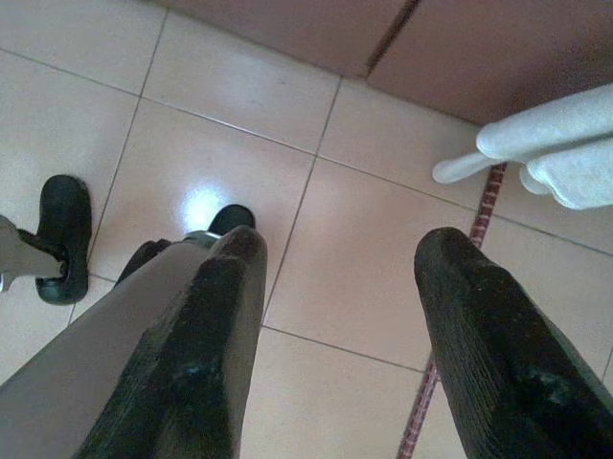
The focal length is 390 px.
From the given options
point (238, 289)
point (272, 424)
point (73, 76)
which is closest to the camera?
point (238, 289)

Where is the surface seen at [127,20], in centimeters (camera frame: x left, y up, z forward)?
(27.5, 31.7, 60.4)

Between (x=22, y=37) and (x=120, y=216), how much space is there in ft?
0.990

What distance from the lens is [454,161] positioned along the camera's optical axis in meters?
0.605

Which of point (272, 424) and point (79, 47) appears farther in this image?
point (272, 424)

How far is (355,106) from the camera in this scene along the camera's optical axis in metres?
0.652

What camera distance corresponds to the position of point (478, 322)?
6.5cm

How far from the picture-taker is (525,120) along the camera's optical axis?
35.3 cm

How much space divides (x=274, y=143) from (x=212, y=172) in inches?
4.42

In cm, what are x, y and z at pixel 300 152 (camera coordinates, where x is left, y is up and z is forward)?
(0.7, 11.8, 64.3)

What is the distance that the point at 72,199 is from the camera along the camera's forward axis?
0.606 metres

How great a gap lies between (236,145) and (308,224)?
0.177 m

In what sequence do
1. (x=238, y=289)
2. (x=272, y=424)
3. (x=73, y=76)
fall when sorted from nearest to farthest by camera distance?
1. (x=238, y=289)
2. (x=73, y=76)
3. (x=272, y=424)

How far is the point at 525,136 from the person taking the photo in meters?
0.351

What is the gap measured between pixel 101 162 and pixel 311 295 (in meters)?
0.404

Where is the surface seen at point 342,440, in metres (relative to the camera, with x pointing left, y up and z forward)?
(-0.068, -0.389, 0.689)

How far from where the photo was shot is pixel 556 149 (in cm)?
34.0

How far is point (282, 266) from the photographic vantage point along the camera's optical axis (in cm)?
66.2

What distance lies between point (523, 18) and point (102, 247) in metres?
0.638

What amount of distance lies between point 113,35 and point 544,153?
2.042 ft

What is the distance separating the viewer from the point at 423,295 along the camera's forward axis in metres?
0.098

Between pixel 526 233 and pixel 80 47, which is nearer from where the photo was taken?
pixel 80 47

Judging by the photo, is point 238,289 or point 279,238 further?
point 279,238
